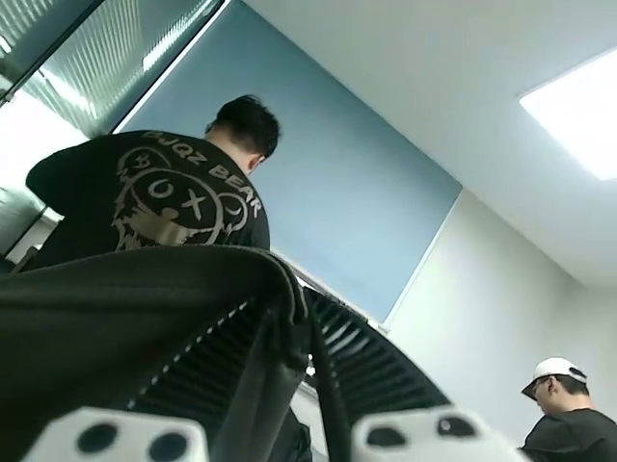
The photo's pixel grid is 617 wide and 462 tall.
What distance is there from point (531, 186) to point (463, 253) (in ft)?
1.898

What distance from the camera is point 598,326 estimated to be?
3024mm

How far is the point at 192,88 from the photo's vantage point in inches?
88.77

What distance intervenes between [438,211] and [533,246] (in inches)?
32.84

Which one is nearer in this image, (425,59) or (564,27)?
(564,27)

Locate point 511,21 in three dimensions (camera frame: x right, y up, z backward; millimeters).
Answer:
(817, 887, -1841)

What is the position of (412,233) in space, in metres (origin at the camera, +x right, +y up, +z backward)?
(0.583, -0.012, -2.685)

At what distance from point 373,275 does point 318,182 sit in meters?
0.648

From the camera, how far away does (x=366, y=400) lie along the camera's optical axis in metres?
0.086

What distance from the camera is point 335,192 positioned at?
251.7cm

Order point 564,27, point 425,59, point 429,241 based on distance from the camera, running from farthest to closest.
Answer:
point 429,241 → point 425,59 → point 564,27

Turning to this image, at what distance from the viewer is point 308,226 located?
8.067ft

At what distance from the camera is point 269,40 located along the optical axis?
7.898ft

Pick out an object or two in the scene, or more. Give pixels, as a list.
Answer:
- black shirt (125, 318)

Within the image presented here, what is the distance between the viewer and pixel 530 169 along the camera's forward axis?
2.492 m

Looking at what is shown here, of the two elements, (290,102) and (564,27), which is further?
(290,102)

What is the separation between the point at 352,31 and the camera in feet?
7.432

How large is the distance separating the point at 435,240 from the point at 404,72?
103.6cm
